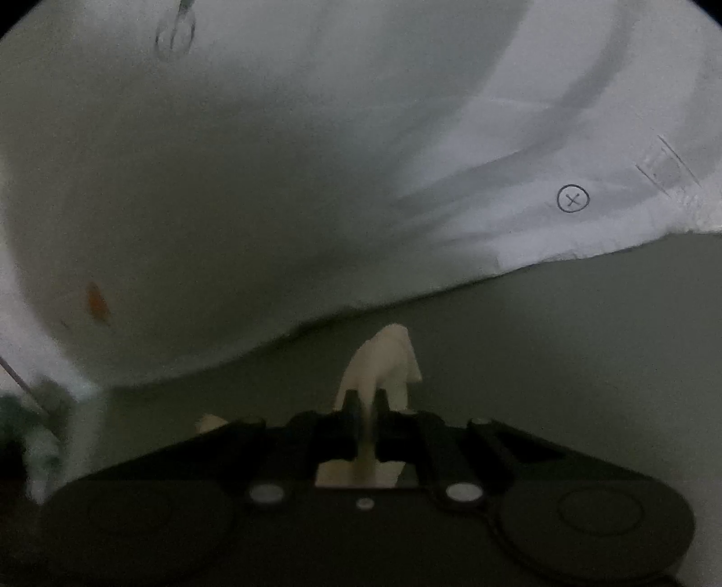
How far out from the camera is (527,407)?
173 mm

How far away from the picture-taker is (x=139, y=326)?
0.902 feet

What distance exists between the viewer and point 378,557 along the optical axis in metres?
0.040

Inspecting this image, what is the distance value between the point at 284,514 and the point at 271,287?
225 mm

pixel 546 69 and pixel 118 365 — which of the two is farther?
pixel 118 365

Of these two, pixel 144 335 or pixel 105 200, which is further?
pixel 144 335

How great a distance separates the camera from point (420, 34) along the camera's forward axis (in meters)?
0.129

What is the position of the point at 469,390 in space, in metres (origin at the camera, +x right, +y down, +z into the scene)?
(0.063, 0.048, 0.200)

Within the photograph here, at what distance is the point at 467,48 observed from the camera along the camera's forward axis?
5.32 inches

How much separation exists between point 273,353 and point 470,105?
0.868ft

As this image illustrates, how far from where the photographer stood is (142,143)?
0.154 meters

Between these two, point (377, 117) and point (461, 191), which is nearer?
point (377, 117)

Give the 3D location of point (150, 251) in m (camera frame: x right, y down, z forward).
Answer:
(-0.167, -0.047, 0.215)

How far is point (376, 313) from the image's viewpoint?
288 mm

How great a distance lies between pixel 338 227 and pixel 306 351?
0.397 ft

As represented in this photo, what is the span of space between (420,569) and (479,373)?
0.179 metres

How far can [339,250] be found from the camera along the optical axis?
23.8cm
